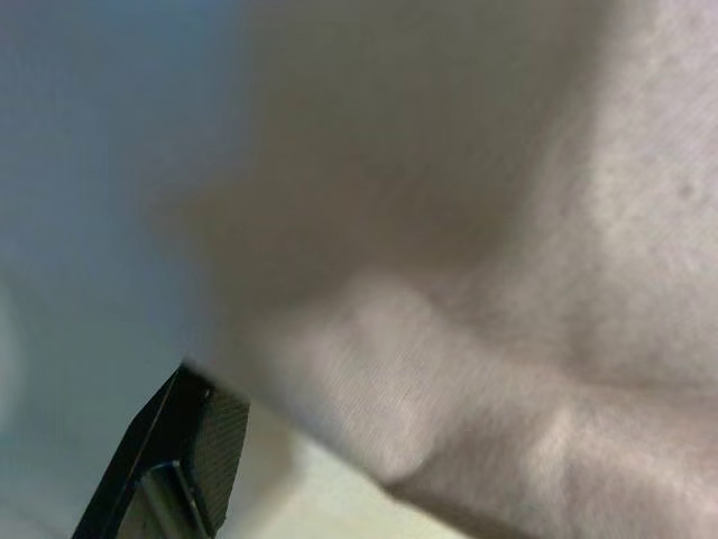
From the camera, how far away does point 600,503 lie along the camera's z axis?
0.063m

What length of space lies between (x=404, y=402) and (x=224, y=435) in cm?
3.9

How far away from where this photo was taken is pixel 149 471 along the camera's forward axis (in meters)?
0.067

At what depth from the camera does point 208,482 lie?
3.03 inches

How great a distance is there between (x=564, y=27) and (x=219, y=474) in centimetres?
10.4

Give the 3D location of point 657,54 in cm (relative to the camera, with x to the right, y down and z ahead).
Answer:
(5.0, -3.4, 7.3)

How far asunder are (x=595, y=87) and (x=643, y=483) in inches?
2.57

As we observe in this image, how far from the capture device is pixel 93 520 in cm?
6.3

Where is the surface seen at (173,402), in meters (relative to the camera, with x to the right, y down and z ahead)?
(-0.034, 0.026, 0.077)

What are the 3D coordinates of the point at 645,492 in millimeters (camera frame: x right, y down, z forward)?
(41, 34, 62)

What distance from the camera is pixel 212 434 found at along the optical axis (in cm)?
8.1

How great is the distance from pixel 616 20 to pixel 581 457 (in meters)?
0.071

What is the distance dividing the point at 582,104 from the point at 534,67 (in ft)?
0.036

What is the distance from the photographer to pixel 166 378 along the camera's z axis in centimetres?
8.0

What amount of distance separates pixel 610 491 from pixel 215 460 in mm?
67

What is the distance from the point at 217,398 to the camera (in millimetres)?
83

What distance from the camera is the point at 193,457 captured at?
0.071 metres

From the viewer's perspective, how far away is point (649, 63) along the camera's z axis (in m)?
0.074
